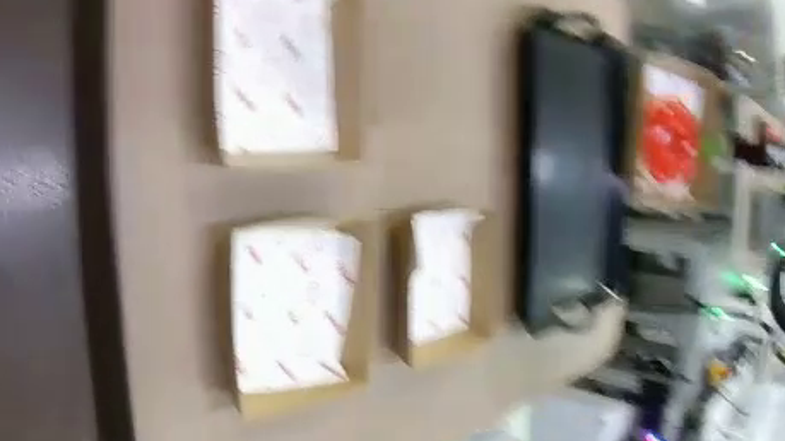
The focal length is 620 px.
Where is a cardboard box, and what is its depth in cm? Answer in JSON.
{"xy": [424, 351], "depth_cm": 61.2}
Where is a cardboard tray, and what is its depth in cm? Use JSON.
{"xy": [349, 0], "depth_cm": 47.9}
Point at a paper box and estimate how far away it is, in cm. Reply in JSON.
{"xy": [284, 26], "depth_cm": 45.4}
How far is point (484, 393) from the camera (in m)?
0.708
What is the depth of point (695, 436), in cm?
213.0
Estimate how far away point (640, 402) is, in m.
2.285
